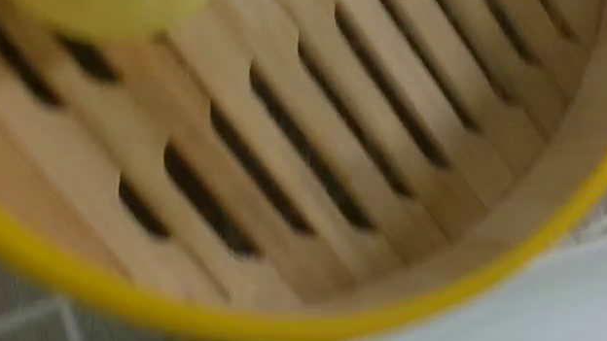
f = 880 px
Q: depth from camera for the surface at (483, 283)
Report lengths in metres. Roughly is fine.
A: Maybe 0.21 m.
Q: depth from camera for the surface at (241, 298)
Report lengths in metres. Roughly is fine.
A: Maybe 0.23 m.
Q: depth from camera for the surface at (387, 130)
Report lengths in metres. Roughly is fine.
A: Maybe 0.25 m.
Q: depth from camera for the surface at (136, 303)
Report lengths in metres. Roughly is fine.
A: Maybe 0.19 m.
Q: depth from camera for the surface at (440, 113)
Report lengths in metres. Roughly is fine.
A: Maybe 0.25 m.
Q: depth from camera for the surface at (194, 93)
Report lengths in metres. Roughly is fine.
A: Maybe 0.23 m.
